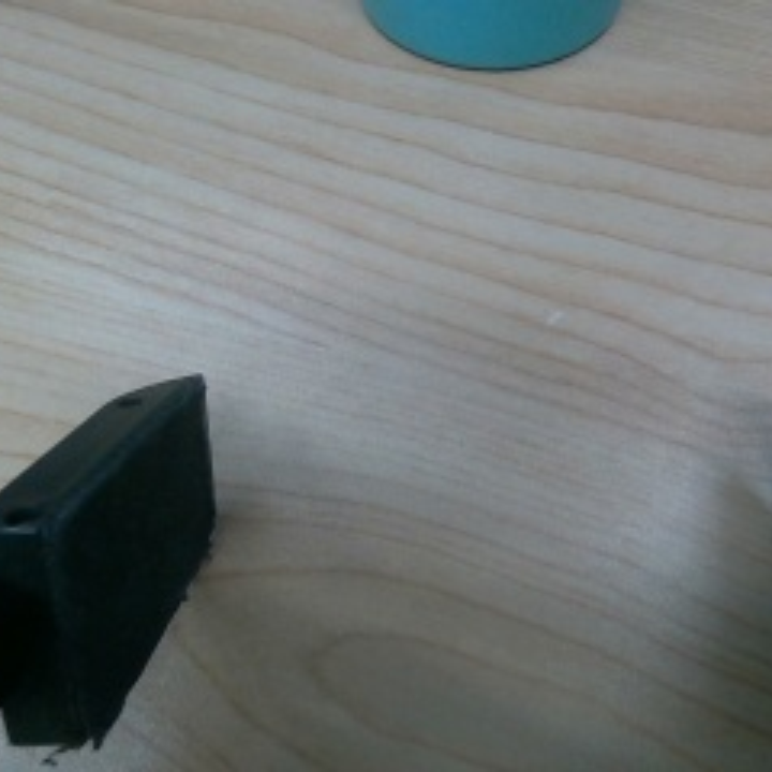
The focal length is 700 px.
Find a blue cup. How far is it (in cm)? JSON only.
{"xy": [468, 33], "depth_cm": 13.6}
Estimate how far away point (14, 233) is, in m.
0.125
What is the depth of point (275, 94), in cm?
14.1
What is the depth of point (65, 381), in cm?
11.0
